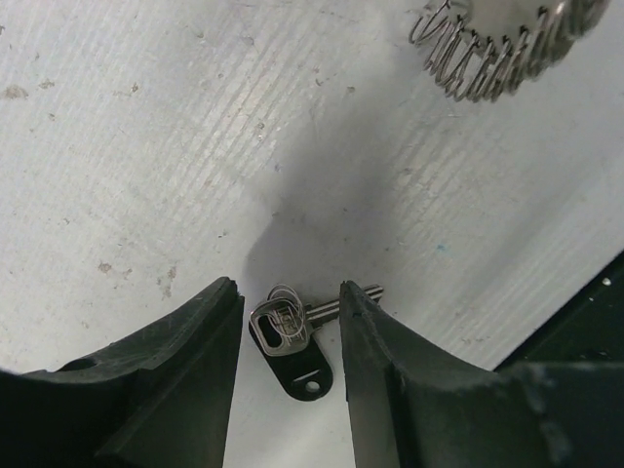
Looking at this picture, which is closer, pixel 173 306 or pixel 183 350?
pixel 183 350

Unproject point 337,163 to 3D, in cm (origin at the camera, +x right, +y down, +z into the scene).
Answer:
(0.9, -2.5, 14.9)

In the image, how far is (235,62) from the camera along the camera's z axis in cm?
14.1

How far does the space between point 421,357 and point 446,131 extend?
89mm

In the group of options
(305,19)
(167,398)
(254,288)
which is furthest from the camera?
(254,288)

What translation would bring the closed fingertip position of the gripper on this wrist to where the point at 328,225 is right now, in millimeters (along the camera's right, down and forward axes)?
(15, -22, 8)

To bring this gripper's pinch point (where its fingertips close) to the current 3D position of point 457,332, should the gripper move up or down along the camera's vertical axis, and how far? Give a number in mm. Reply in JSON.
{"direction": "down", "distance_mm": 20}

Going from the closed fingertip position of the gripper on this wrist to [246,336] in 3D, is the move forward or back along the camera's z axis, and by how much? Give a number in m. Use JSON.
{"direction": "forward", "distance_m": 0.025}

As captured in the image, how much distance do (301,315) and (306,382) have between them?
0.03 metres

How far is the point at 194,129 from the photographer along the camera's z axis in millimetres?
148

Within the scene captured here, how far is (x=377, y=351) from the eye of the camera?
0.270ft

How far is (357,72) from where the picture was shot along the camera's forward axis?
13.9cm

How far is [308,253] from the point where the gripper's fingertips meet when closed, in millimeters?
18

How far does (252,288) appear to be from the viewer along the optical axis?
0.17 metres

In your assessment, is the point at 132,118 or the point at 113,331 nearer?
the point at 132,118

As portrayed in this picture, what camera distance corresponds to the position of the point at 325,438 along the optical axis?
0.19 meters

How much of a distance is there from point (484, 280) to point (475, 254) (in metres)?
0.01

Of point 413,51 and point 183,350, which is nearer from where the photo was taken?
point 183,350

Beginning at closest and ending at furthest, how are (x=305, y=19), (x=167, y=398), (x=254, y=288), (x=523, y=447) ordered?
(x=523, y=447) → (x=167, y=398) → (x=305, y=19) → (x=254, y=288)

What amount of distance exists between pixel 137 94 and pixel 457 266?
0.13 meters

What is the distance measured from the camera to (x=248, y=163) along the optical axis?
151 mm

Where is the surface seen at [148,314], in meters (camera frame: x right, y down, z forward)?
(-0.068, 0.034, 0.174)

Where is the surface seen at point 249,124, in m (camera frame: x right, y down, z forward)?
(-0.022, -0.038, 0.147)

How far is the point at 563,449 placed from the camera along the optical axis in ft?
0.10

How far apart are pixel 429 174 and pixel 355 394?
82 mm

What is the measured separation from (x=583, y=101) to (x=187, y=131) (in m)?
0.13

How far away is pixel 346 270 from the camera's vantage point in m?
0.16
